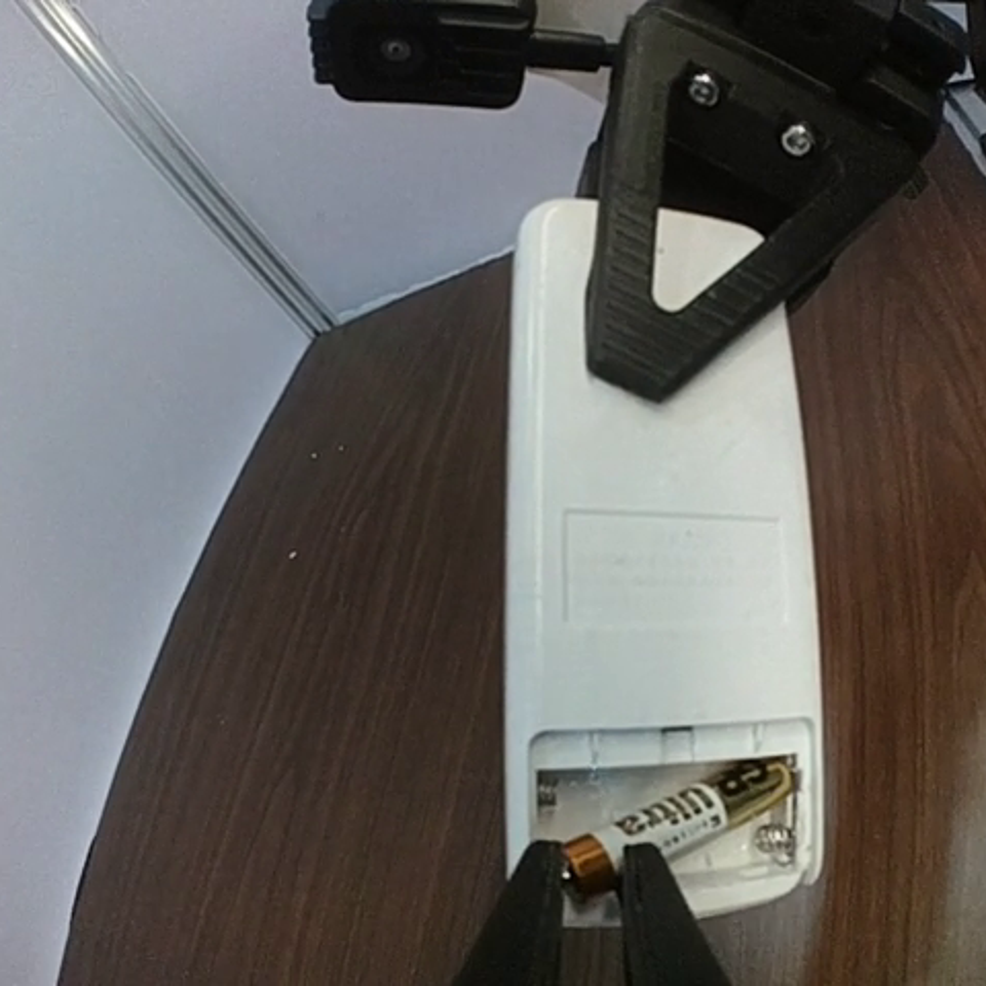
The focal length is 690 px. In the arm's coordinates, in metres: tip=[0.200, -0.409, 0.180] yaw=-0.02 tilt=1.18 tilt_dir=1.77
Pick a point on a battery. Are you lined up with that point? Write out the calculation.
Battery: at (722, 802)
Going straight down, the gripper lands at: (601, 873)
Gap right in the picture ≈ 0.016 m
Gap up in the picture ≈ 0.012 m
Picture right, in the arm's axes = (cos(yaw), sin(yaw)) = (cos(-0.02), sin(-0.02)) = (1.000, -0.020)
Picture up, in the arm's axes = (-sin(yaw), cos(yaw)) = (0.020, 1.000)
Move = gap right × picture right + gap up × picture up = 0.016 × (1.000, -0.020) + 0.012 × (0.020, 1.000) = (0.016, 0.012) m
Goal = tip + move = (0.200, -0.409) + (0.016, 0.012) = (0.216, -0.397) m
Distance to move = √(0.016² + 0.012²) = 0.02000 m
Lined up (within 0.02 m)? 0.02000 ≥ 0.02, so no
